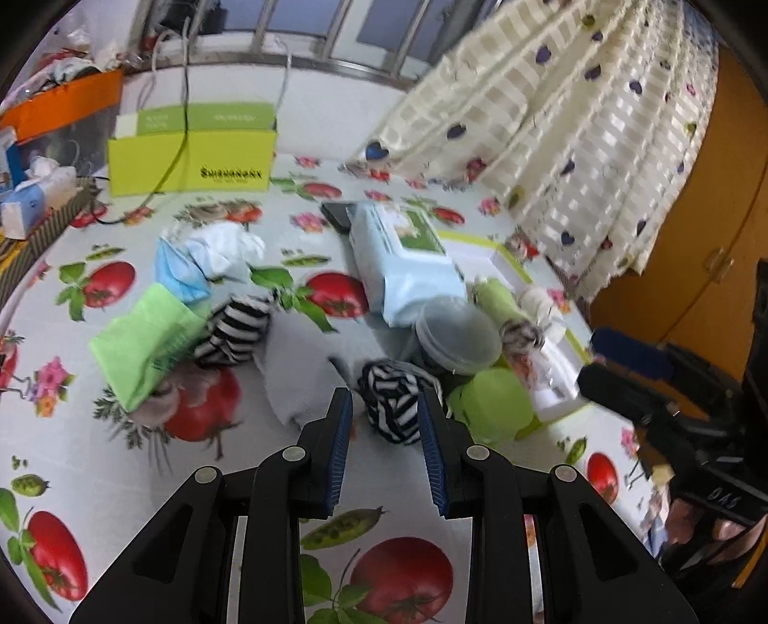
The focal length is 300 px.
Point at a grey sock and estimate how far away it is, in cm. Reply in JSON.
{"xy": [298, 370], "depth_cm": 17.0}
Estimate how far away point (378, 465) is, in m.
0.184
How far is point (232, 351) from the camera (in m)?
0.173
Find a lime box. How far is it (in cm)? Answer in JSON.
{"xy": [192, 163], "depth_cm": 31.0}
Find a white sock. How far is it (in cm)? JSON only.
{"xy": [226, 245], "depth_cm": 21.7}
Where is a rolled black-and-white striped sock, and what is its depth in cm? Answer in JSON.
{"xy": [394, 403], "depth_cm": 19.4}
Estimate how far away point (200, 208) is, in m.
0.317
